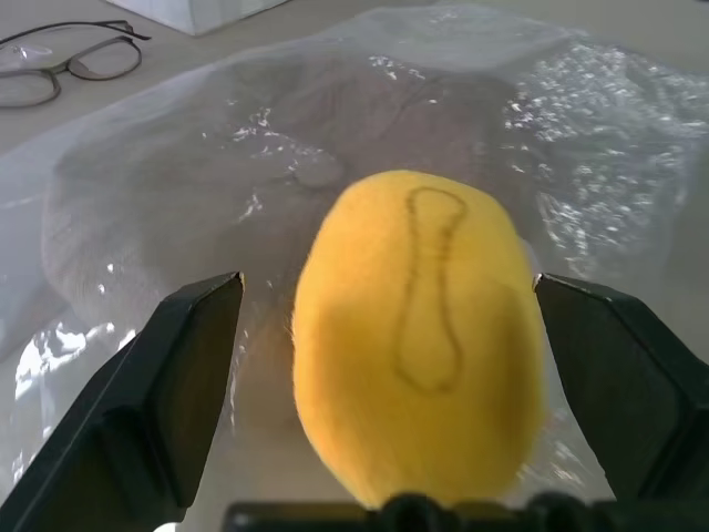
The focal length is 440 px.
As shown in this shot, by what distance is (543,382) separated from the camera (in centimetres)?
9.9

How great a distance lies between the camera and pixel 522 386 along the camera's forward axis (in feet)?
0.310

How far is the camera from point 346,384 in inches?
3.78

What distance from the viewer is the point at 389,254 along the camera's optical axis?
0.119m

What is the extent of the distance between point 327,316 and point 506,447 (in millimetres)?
49

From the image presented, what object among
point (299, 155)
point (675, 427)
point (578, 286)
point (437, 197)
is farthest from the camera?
point (299, 155)

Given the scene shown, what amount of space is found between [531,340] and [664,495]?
0.040 meters

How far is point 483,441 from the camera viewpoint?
0.292ft

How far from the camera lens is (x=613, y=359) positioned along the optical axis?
0.242 ft

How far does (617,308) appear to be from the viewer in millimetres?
76

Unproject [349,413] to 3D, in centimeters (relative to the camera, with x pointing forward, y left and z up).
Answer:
(9.4, 0.1, -3.2)

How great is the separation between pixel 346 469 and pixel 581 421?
4.8cm

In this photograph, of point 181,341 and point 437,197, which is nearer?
point 181,341

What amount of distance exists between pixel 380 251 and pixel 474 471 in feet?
0.193

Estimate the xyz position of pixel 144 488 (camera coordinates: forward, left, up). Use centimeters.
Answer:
(6.3, 3.1, -3.2)

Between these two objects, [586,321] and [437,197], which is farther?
[437,197]

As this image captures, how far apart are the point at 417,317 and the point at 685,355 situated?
0.048 metres

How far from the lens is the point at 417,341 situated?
3.71 inches

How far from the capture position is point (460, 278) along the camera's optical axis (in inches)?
4.05

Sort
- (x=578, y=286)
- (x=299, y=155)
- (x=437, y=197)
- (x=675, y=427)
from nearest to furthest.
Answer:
(x=675, y=427), (x=578, y=286), (x=437, y=197), (x=299, y=155)

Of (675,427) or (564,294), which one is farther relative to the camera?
(564,294)

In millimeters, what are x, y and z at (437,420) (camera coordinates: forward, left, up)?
(89, -17, -31)

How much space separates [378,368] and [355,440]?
0.016 m
